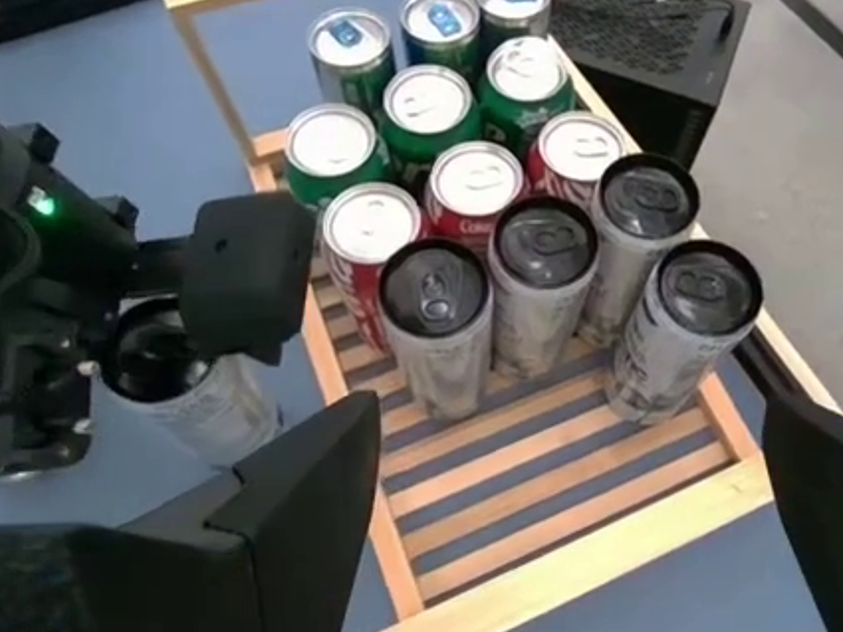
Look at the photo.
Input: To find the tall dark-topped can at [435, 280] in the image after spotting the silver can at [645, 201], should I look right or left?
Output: left
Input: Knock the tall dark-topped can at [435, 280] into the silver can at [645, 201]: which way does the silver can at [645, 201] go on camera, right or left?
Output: right
